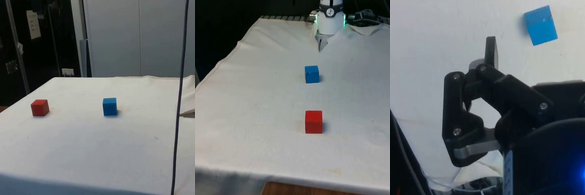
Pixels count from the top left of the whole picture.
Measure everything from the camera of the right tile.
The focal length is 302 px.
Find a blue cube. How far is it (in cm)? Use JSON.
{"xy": [540, 25], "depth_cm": 55.9}
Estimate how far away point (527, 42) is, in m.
0.644
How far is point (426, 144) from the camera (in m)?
0.859
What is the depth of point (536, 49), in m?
0.658
